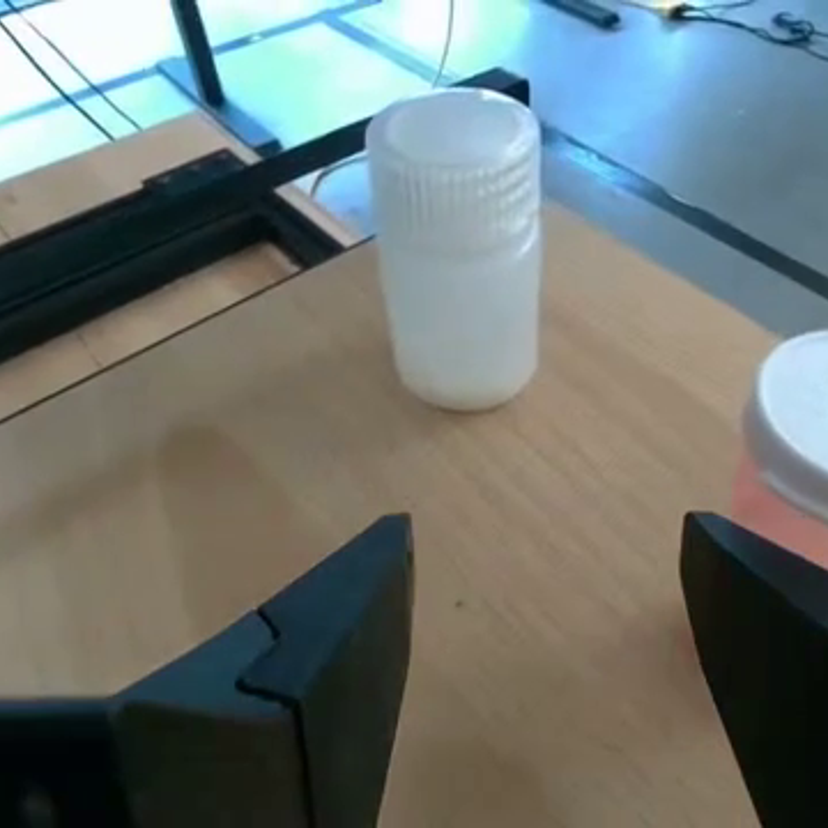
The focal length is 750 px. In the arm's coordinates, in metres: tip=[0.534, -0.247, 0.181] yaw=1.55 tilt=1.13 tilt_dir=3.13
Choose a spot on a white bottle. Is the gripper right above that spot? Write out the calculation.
White bottle: pixel (461, 249)
Going straight down, the gripper lands at: (555, 646)
Gap right in the picture ≈ -0.015 m
Gap up in the picture ≈ 0.058 m
Picture right, in the arm's axes = (cos(yaw), sin(yaw)) = (cos(1.55), sin(1.55)) = (0.021, 1.000)
Picture up, in the arm's axes = (-sin(yaw), cos(yaw)) = (-1.000, 0.021)
Move = gap right * picture right + gap up * picture up = -0.015 * (0.021, 1.000) + 0.058 * (-1.000, 0.021) = (-0.058, -0.014) m
Goal = tip + move = (0.534, -0.247) + (-0.058, -0.014) = (0.476, -0.261) m
Distance to move = sqrt((-0.058)^2 + (-0.014)^2) = 0.060 m
Lined up (within 0.02 m)? 0.060 >= 0.02, so no
